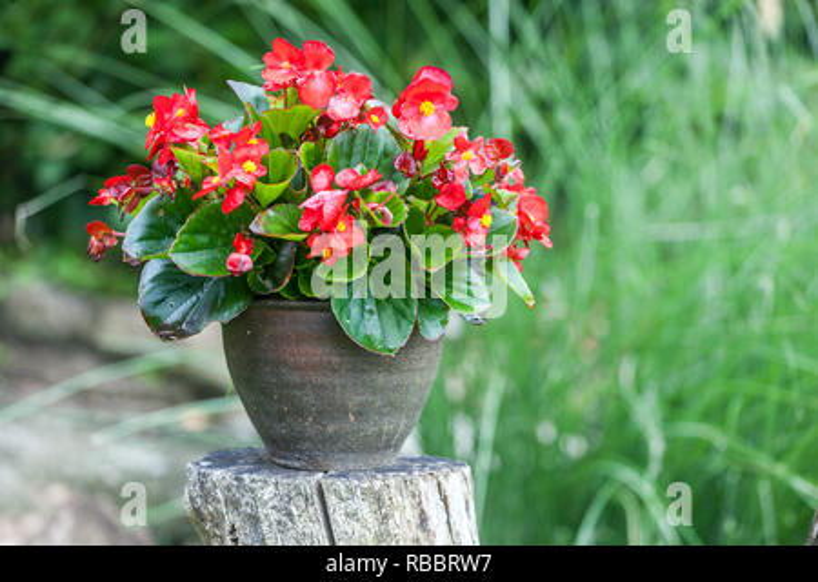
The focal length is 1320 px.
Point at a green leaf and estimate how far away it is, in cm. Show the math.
Location: (188, 299)
Opposite edges: (140, 297), (249, 301)
Apparent size = sqrt((249 - 140)**2 + (301 - 297)**2) = 109 px
Physical size ~ 7.7 cm
Distance from the camera = focal length * physical size / apparent size = 1320 * 7.7 / 109 = 93.2 cm
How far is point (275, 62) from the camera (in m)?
0.934
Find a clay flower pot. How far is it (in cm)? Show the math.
Location: (324, 386)
Opposite edges: (224, 344), (415, 424)
Apparent size = sqrt((415 - 224)**2 + (424 - 344)**2) = 207 px
Physical size ~ 14.9 cm
Distance from the camera = focal length * physical size / apparent size = 1320 * 14.9 / 207 = 95.0 cm
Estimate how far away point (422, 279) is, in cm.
94.0
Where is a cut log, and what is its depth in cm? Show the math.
Location: (331, 504)
Opposite edges: (186, 501), (473, 508)
Apparent size = sqrt((473 - 186)**2 + (508 - 501)**2) = 287 px
Physical size ~ 20.7 cm
Distance from the camera = focal length * physical size / apparent size = 1320 * 20.7 / 287 = 95.2 cm
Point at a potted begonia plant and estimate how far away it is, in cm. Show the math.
Location: (324, 246)
Opposite edges: (131, 166), (531, 304)
Apparent size = sqrt((531 - 131)**2 + (304 - 166)**2) = 423 px
Physical size ~ 29.9 cm
Distance from the camera = focal length * physical size / apparent size = 1320 * 29.9 / 423 = 93.3 cm
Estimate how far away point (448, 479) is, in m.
0.976
